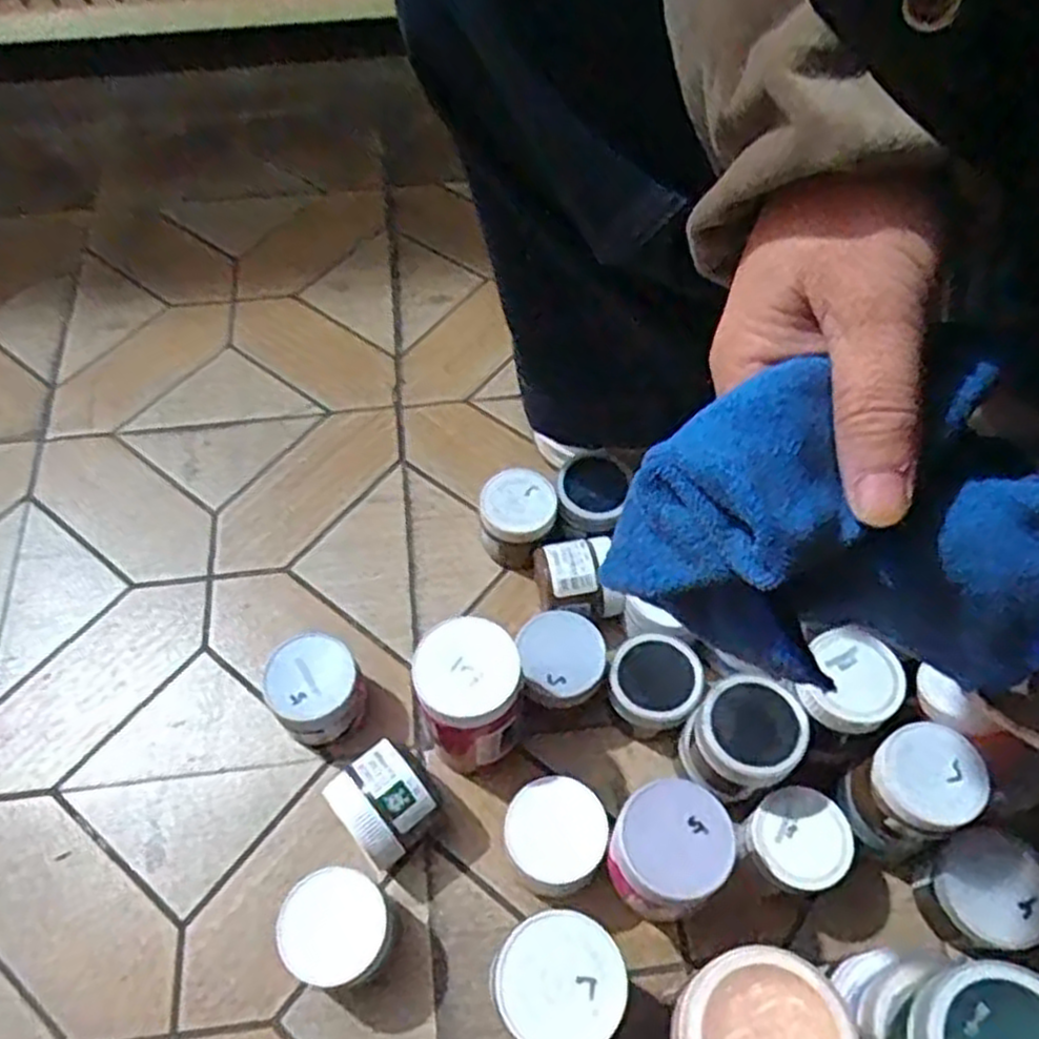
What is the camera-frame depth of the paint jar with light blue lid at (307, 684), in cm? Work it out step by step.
Edge pixels: (313, 632), (313, 748)
Actual size parallel to the image plane ≈ 7.6 cm
Size in pixels = 748 − 632 = 116 px
Focal length ≈ 830 px
Distance = focal length × actual size ÷ size in pixels = 830 × 7.6 ÷ 116 = 54.4 cm
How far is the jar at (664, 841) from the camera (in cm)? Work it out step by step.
Edge pixels: (671, 777), (671, 922)
Actual size parallel to the image plane ≈ 7.7 cm
Size in pixels = 922 − 777 = 145 px
Distance = focal length × actual size ÷ size in pixels = 830 × 7.7 ÷ 145 = 44.1 cm
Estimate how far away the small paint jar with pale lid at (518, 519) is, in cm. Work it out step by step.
Edge pixels: (518, 467), (518, 571)
Actual size parallel to the image plane ≈ 7.8 cm
Size in pixels = 571 − 467 = 104 px
Distance = focal length × actual size ÷ size in pixels = 830 × 7.8 ÷ 104 = 62.2 cm
